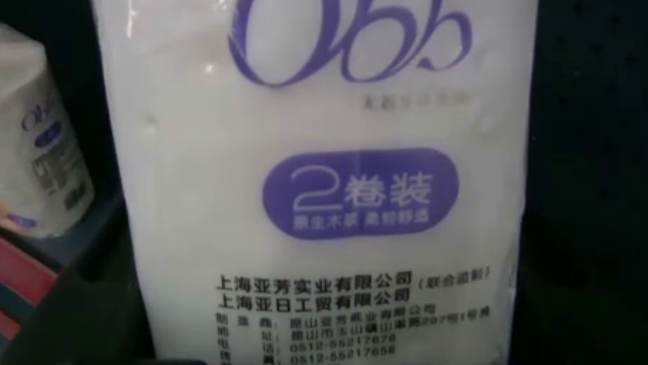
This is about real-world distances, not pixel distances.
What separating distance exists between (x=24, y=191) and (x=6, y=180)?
1.7 centimetres

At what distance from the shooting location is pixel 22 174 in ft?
1.028

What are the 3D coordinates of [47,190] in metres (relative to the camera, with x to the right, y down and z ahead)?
(-0.213, 0.006, 0.339)

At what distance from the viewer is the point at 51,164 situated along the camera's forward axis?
1.077 ft

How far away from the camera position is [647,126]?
407 mm

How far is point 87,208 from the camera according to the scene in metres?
0.396

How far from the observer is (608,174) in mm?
434

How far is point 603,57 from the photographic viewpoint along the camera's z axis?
0.391 m

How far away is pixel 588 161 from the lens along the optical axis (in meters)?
0.438

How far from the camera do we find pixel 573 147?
0.438 m

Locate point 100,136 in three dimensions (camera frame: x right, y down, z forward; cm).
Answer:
(-22.6, -4.6, 44.8)

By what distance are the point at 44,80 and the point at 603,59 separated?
424 mm

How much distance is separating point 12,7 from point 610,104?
68.3 centimetres

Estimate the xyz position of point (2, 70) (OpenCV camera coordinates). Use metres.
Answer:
(-0.202, -0.070, 0.270)

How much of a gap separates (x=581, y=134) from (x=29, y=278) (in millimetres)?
487

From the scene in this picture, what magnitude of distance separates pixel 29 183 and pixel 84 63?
22.6cm

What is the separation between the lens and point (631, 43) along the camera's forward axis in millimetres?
377
